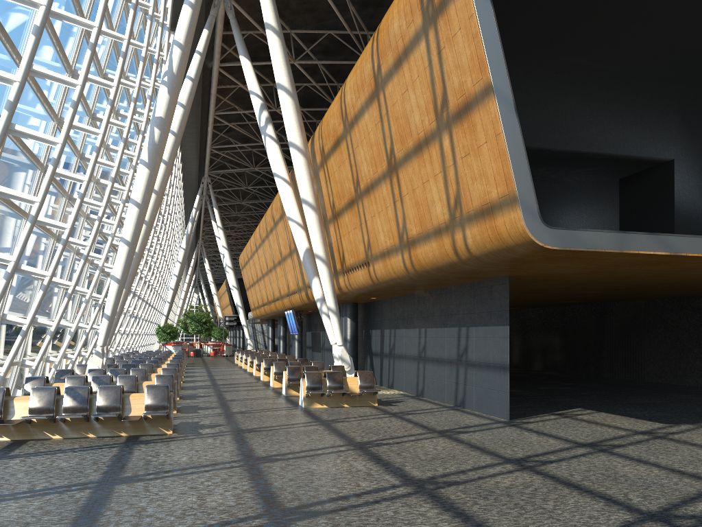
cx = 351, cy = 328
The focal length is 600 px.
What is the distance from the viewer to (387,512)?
608 centimetres

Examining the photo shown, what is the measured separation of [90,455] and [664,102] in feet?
54.3

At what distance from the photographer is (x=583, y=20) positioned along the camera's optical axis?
41.6ft

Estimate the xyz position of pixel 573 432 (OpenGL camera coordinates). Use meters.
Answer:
(4.08, -1.89, -11.08)

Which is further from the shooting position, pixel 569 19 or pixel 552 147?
pixel 552 147

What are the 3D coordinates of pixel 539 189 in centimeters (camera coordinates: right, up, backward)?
(558, 415, -1792)

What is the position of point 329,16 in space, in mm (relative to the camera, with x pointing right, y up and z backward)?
(-1064, 15376, -29779)

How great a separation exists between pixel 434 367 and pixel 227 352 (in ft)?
119

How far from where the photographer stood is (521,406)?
49.7 ft

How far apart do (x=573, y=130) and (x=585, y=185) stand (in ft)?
10.0

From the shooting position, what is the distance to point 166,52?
849 inches

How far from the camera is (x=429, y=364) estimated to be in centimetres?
1691

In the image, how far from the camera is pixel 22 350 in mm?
15449

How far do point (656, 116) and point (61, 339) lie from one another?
19.1m

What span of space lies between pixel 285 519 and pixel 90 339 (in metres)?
22.3

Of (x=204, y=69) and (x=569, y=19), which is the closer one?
(x=569, y=19)

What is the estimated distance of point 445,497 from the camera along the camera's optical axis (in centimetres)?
662

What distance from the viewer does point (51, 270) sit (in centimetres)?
1312

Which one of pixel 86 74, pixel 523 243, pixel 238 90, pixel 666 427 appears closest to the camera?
pixel 523 243

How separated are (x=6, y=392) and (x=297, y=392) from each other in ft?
27.9

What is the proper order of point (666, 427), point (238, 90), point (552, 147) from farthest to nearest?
point (238, 90)
point (552, 147)
point (666, 427)

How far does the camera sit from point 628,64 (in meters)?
15.0

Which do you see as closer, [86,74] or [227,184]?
[86,74]
